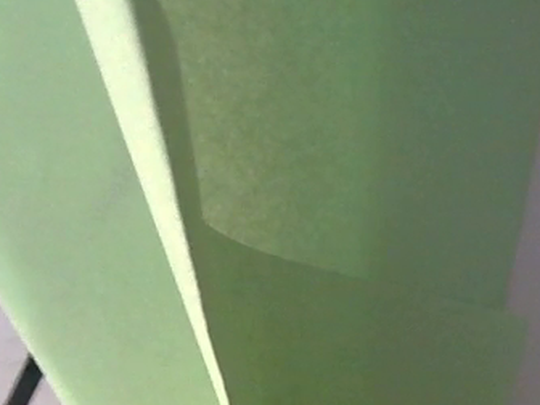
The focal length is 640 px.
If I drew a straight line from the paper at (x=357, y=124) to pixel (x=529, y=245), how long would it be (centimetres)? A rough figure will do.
3 cm
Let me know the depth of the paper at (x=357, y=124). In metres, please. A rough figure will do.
0.10 m
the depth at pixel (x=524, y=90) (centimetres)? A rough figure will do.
10 cm
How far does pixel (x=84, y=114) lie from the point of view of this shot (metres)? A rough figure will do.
0.11 m
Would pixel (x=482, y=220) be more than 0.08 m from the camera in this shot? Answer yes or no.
Yes
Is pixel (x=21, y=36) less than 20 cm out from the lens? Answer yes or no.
Yes
